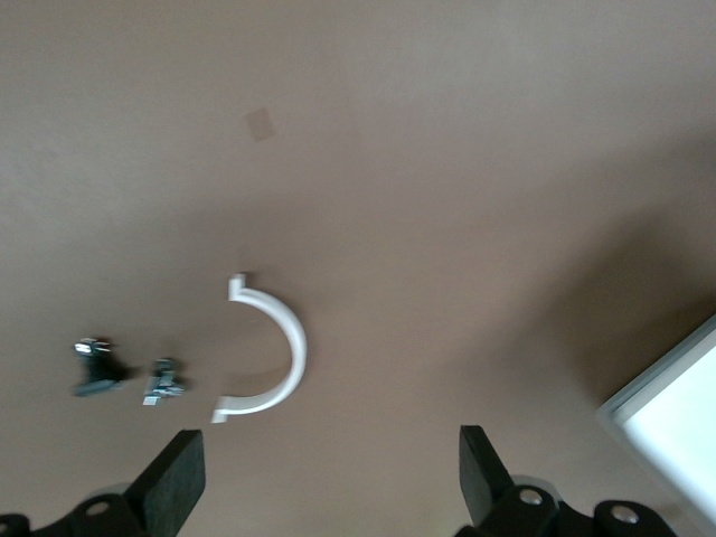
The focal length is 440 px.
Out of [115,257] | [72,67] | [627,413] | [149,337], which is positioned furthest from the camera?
[627,413]

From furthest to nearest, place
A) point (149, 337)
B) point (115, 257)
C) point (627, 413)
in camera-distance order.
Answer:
point (627, 413) > point (149, 337) > point (115, 257)

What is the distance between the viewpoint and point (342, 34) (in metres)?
0.429

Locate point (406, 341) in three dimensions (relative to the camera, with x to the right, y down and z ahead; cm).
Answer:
(5.6, 8.5, 54.2)

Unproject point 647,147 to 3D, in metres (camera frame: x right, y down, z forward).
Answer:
(0.319, -0.141, 0.480)

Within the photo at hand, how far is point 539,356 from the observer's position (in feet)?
1.837

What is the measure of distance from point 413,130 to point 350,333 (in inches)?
9.77

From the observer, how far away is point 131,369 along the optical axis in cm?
53.3

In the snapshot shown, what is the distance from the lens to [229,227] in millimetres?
484

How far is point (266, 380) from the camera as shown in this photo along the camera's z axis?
1.800 ft

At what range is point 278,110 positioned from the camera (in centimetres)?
44.8

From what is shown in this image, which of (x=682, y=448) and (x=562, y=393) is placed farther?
(x=562, y=393)

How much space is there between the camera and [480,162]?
1.563ft

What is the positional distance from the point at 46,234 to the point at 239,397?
0.953 feet

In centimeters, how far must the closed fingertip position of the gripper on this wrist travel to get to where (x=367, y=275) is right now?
35.3

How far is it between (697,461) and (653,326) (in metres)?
0.160

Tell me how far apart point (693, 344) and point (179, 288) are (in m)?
0.644

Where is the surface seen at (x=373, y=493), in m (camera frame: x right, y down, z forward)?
(0.017, 0.316, 0.618)

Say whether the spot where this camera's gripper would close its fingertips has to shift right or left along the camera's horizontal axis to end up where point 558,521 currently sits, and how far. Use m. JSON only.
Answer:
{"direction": "right", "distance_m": 0.055}

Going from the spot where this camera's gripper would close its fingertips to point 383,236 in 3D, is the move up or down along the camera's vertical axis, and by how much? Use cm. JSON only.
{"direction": "up", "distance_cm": 10.4}

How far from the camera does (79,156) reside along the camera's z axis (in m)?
0.452

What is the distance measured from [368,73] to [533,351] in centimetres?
39.1

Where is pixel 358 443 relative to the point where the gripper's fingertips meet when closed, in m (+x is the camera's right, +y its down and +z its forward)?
(0.006, 0.169, 0.424)

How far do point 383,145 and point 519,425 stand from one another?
41.7 centimetres

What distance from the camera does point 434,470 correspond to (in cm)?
61.1

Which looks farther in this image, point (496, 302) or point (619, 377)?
point (619, 377)

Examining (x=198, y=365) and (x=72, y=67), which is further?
(x=198, y=365)
